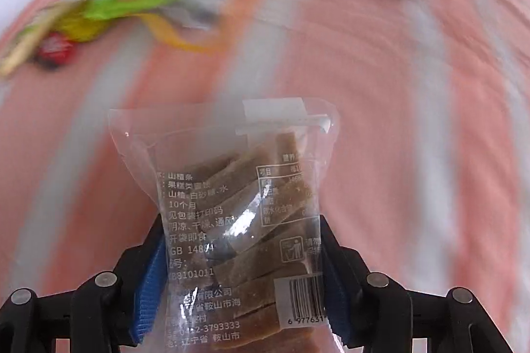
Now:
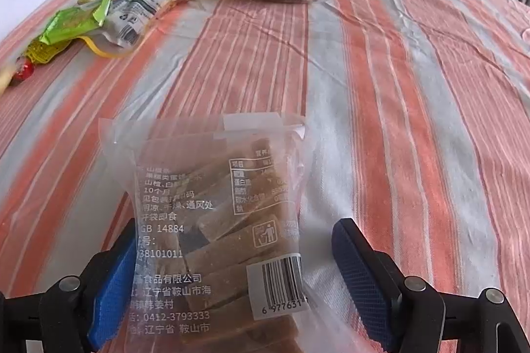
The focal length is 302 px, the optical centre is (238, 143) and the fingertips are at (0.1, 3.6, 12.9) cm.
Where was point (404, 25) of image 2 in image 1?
[496, 44]
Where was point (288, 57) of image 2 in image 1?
[391, 71]
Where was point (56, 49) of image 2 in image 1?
[104, 24]
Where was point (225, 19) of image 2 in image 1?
[317, 7]
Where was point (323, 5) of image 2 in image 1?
[418, 2]
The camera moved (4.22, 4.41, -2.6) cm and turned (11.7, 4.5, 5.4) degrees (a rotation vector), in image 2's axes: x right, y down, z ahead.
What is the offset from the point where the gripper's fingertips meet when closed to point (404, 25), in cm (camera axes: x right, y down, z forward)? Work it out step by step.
In image 1: (496, 44)
Lens distortion: too large to triangulate
Depth by eye ≈ 22.8 cm
Right of the camera ≈ 15.0 cm
Down from the camera ≈ -10.8 cm
From the fingertips = (right, down, depth) - fingertips = (15.0, -10.8, 22.8) - (0.1, 3.6, 12.9) = (14.9, -14.4, 9.9) cm
Would the fingertips close on that exact spot? no
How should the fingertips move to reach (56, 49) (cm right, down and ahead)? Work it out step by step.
In image 1: (104, 24)
Lens distortion: too large to triangulate
Depth by eye ≈ 21.7 cm
Right of the camera ≈ -15.8 cm
Down from the camera ≈ -8.2 cm
From the fingertips = (right, down, depth) - fingertips = (-15.8, -8.2, 21.7) - (0.1, 3.6, 12.9) = (-15.9, -11.8, 8.8) cm
Would the fingertips close on that exact spot? no
